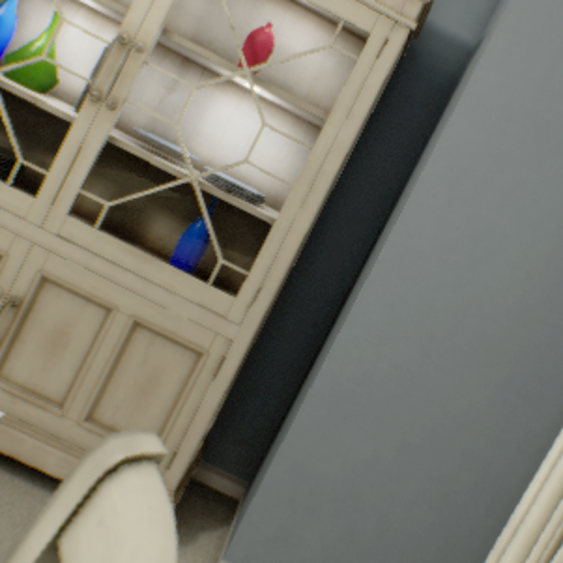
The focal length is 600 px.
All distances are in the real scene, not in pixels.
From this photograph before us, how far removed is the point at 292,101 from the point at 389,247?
552 mm

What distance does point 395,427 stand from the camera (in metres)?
1.92

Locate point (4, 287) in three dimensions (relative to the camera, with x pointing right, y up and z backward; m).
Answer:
(-0.83, -0.01, -2.01)

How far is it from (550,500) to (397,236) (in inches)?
33.2

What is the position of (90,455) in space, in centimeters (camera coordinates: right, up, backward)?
(-18, -17, -64)

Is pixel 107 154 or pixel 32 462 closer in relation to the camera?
pixel 32 462

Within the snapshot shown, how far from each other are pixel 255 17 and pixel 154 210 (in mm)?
808

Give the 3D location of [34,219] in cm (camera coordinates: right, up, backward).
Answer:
(-73, 20, -197)

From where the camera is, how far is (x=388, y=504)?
6.41 feet

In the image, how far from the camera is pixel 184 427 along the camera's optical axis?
201 cm

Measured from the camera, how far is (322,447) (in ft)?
6.41

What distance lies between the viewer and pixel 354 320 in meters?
1.88

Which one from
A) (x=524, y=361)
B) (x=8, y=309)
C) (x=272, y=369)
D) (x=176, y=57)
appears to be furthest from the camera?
(x=272, y=369)

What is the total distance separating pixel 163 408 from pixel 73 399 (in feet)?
0.90

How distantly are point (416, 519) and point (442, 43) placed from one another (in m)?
1.73

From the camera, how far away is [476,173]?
69.9 inches

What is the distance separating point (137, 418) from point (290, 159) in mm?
1030

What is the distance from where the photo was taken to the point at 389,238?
6.02 feet

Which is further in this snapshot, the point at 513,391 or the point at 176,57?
the point at 176,57

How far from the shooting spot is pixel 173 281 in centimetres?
195

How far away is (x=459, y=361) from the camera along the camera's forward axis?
1864 millimetres

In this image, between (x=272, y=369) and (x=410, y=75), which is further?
(x=272, y=369)

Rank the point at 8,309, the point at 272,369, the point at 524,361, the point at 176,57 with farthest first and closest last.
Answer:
1. the point at 272,369
2. the point at 176,57
3. the point at 8,309
4. the point at 524,361
